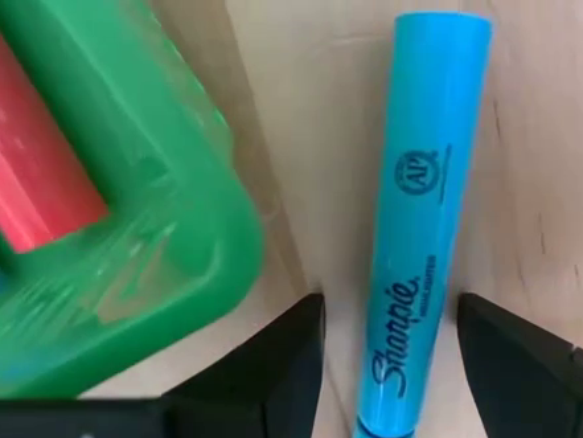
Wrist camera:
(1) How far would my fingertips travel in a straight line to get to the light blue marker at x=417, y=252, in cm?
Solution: 2.9 centimeters
